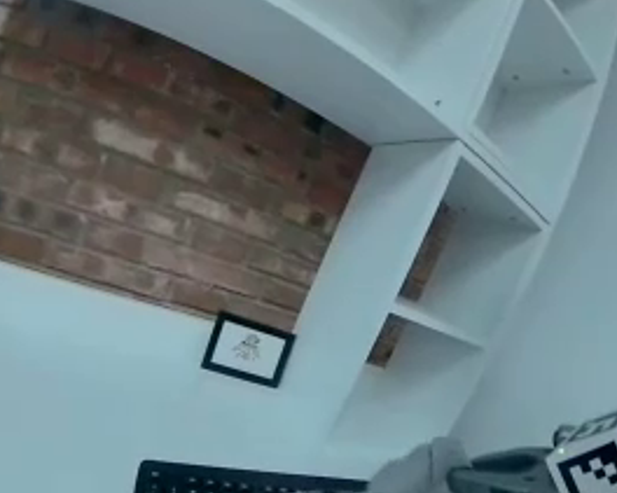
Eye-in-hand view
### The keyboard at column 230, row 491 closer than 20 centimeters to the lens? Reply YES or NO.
NO

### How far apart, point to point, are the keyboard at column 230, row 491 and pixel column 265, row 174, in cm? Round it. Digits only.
56

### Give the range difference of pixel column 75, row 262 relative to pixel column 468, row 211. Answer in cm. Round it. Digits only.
-14

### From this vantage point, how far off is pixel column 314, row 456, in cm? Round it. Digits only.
46

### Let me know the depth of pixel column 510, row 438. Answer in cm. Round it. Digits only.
77

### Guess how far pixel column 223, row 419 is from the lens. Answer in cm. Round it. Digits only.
47

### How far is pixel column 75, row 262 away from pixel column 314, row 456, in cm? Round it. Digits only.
54

